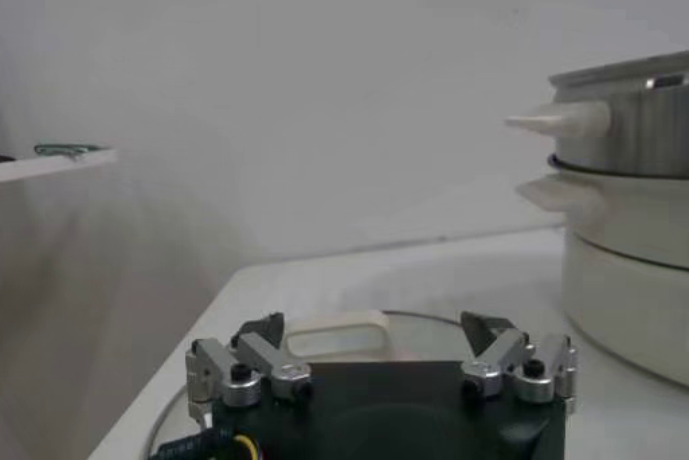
Question: What's the distance to the cream handle at (566, 120) from the camera position?
Answer: 30.6 centimeters.

Question: What's your best estimate of how long the cream handle at (566, 120) is?
Answer: 7.6 centimeters.

